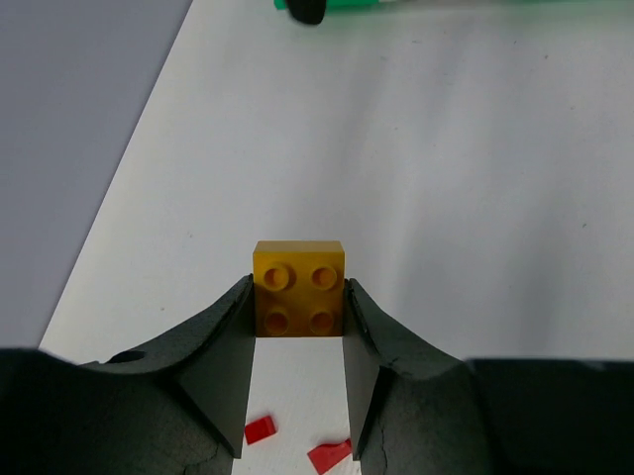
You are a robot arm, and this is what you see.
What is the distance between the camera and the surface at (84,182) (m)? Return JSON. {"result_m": 0.448}
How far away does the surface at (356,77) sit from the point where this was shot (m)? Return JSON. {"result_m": 0.407}
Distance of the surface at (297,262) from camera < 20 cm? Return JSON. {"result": true}
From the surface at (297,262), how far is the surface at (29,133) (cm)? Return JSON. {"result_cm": 39.2}
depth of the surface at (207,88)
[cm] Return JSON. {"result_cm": 47.1}
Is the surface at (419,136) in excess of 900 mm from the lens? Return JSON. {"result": false}
